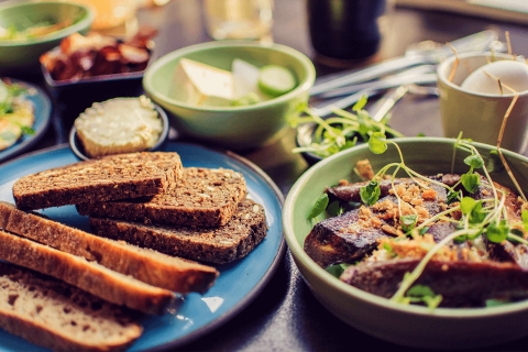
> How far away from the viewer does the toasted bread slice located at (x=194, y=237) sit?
About 439 millimetres
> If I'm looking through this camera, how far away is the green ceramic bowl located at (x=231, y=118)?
About 512 millimetres
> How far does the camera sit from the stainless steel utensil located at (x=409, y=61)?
About 631 millimetres
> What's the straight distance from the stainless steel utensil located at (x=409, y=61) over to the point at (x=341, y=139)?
About 160 millimetres
